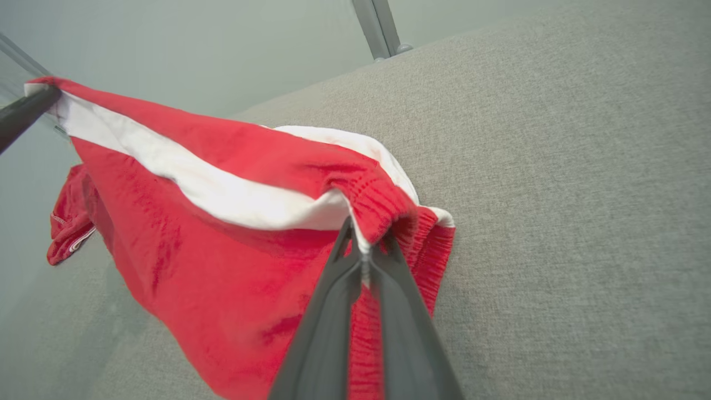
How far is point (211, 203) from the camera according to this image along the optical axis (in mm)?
146

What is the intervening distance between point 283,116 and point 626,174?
1.058 ft

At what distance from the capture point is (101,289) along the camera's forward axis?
29.2cm

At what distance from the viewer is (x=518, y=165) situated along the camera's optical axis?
0.171 metres

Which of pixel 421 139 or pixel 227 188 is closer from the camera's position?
pixel 227 188

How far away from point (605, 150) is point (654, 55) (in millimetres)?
99

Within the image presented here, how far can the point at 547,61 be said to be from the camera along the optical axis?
215mm

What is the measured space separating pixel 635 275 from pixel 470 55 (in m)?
0.225

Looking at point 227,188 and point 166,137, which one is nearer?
point 227,188

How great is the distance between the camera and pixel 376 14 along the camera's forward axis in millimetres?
555

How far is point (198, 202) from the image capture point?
0.496ft

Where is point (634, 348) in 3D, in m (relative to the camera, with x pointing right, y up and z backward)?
(0.115, -0.061, -0.107)

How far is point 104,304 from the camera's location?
275 mm

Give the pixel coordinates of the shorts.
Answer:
(221, 250)

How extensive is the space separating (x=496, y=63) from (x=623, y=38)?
9.1 cm

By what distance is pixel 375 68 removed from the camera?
338 millimetres

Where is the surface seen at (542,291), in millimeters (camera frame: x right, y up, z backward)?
(90, -45, -131)

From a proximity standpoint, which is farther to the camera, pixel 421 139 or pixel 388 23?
pixel 388 23
